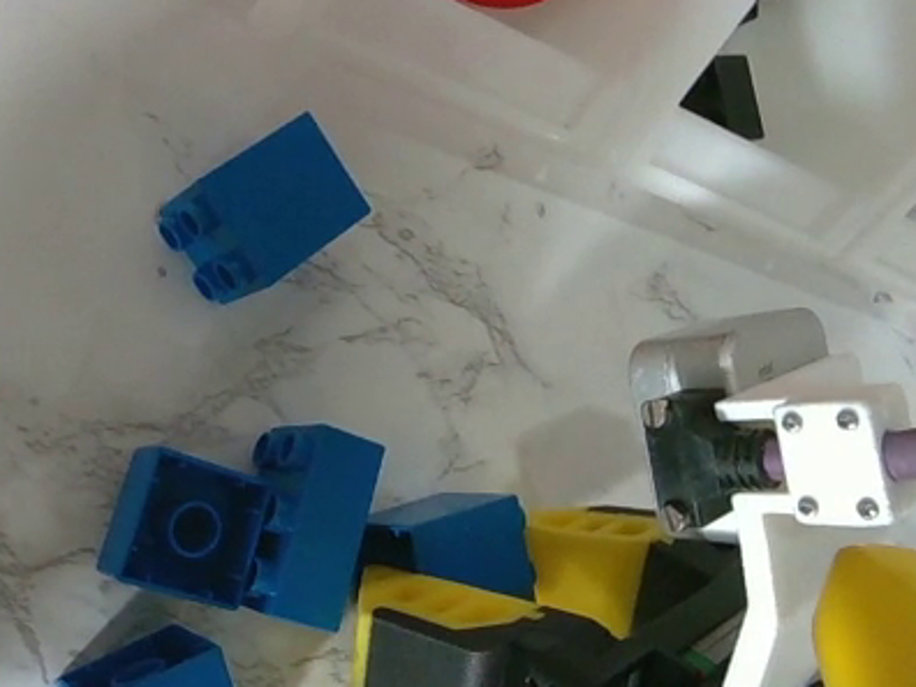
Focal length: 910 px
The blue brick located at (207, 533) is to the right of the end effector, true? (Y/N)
N
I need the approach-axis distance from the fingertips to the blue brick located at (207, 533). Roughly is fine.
About 9 centimeters
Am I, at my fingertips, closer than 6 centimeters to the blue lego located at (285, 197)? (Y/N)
N
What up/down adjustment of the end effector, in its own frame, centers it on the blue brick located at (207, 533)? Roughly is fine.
Down: 8 centimeters
